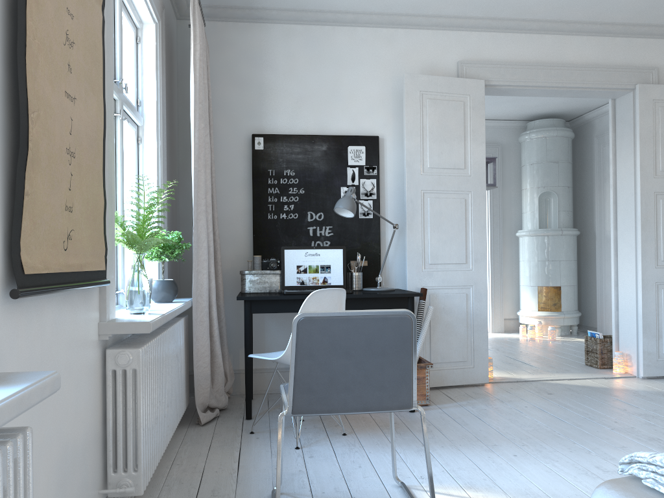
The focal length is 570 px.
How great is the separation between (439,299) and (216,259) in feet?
5.46

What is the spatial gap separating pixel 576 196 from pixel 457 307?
4292 mm

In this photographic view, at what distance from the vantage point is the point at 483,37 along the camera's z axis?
14.8ft

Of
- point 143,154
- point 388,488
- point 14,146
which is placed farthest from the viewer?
point 143,154

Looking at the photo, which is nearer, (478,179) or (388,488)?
(388,488)

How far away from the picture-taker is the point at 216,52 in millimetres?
4239

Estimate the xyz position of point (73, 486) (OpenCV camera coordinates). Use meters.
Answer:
(-0.80, 0.70, 1.78)

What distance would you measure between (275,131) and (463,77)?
151cm

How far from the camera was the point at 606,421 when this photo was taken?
11.2 feet

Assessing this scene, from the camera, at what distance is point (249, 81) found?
4270mm

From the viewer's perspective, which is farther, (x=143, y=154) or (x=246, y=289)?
(x=246, y=289)

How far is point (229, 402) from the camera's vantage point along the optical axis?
13.1 feet

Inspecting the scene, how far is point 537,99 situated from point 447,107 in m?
2.85

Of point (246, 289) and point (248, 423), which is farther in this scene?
point (246, 289)

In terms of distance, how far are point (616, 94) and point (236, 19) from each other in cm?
312

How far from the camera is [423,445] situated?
9.84 ft

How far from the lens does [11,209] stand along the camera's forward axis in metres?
1.36

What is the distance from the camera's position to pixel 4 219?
1321mm

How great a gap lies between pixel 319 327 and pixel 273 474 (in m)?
1.04

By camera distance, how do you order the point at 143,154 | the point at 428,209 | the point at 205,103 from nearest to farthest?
the point at 143,154
the point at 205,103
the point at 428,209

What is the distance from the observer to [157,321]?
221 cm

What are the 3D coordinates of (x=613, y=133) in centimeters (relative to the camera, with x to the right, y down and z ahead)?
(241, -108, 492)

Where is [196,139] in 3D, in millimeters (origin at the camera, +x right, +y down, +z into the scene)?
(-785, -697, 3324)
